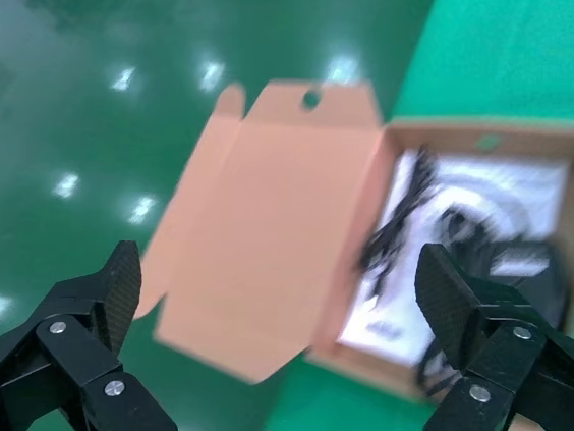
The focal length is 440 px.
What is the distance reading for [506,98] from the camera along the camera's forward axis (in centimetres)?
42.7

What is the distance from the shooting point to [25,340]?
10.1 cm

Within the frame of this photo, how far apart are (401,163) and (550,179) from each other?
0.122 metres

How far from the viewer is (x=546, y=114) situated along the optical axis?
405mm

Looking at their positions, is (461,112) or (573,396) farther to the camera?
(461,112)

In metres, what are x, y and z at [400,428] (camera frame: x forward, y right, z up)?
(0.348, 0.089, -0.167)

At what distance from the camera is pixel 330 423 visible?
1.218 feet

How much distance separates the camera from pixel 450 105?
44.9 cm

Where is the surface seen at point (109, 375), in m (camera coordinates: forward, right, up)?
(0.087, -0.036, -0.033)

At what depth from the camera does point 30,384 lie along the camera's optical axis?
0.096 m

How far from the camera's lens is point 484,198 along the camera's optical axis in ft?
1.290

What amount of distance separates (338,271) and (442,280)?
253mm

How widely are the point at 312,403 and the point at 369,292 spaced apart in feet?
0.359

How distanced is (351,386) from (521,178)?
22.6 cm

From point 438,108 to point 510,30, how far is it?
10.3cm

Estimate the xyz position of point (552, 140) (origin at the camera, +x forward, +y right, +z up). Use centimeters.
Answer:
(36.4, 20.8, 5.9)

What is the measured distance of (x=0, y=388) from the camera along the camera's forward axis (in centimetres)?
9.1

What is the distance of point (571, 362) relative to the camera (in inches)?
4.12

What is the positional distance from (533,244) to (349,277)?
5.74 inches

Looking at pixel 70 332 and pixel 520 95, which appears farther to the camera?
pixel 520 95

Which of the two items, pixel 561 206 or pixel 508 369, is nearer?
pixel 508 369
